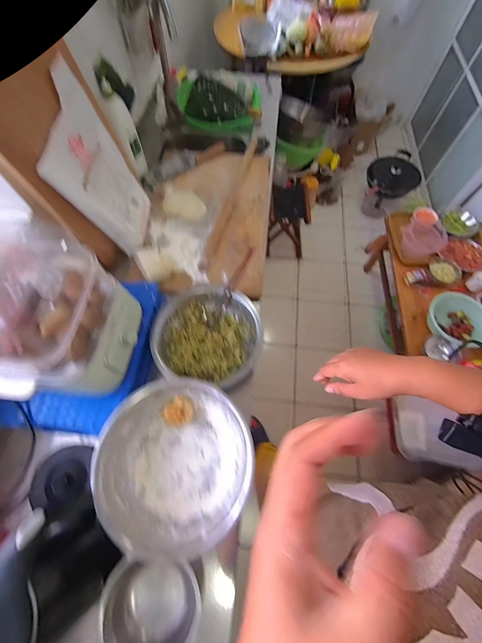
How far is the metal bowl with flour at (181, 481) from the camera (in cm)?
54.4
